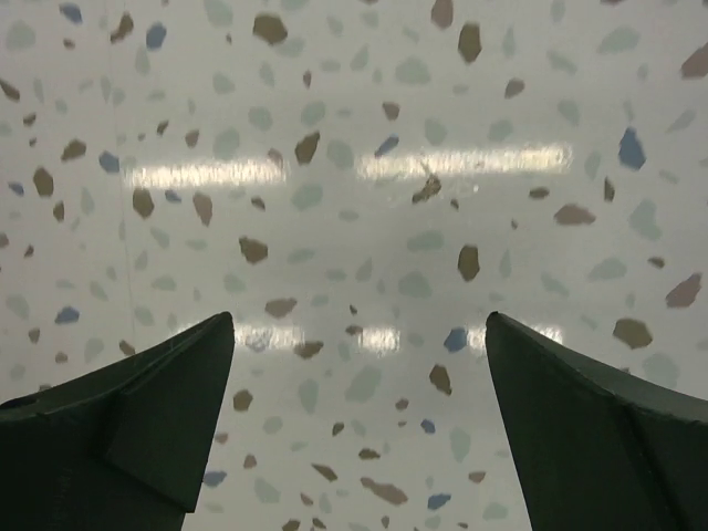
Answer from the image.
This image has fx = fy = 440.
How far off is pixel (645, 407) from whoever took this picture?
7.1 centimeters.
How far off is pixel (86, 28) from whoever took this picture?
26.2 centimeters.
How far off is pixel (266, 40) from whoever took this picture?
24.8 centimeters.
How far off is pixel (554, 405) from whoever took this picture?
9.7 centimeters.
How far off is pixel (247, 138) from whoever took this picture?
25.7 centimeters.
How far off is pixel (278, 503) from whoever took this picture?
28.5 centimeters.
